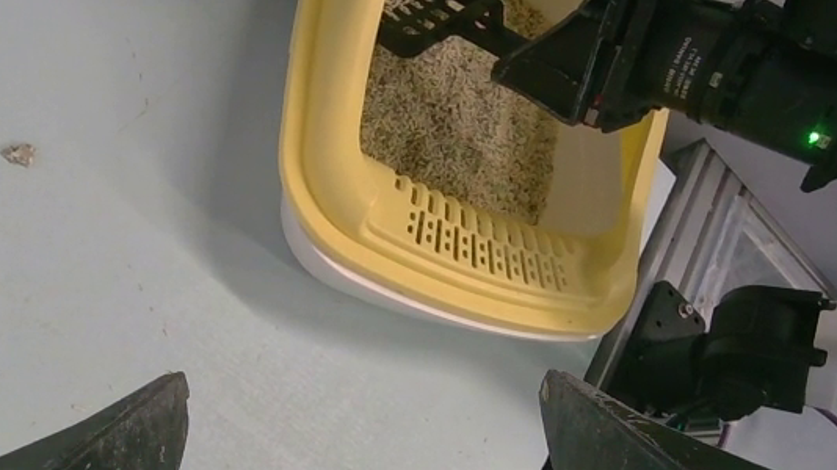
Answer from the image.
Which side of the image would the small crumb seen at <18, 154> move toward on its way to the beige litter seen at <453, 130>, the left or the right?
right
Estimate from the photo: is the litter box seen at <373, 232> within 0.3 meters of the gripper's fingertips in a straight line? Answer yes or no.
yes
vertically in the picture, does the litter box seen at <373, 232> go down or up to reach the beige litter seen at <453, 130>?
up
